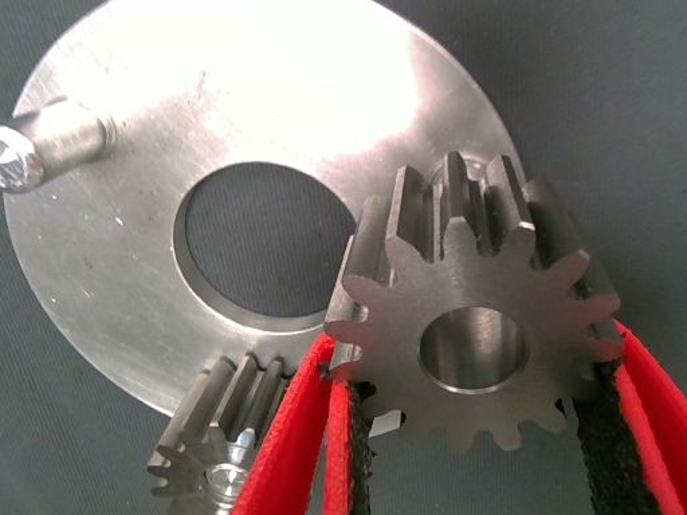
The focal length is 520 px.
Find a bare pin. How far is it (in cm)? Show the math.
Location: (48, 140)
Endpoints: (34, 110), (59, 174)
Apparent size = sqrt((59 - 34)^2 + (174 - 110)^2) = 69 px
Actual size ≈ 1.4 cm
Distance from the camera = focal length * actual size / apparent size = 520 * 1.4 / 69 = 10.6 cm
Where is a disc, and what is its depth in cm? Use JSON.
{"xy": [256, 86], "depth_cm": 11.8}
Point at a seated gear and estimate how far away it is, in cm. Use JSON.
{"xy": [223, 448], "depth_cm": 12.6}
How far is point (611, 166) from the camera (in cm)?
13.0
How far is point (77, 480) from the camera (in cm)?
17.7
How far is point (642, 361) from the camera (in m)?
0.072
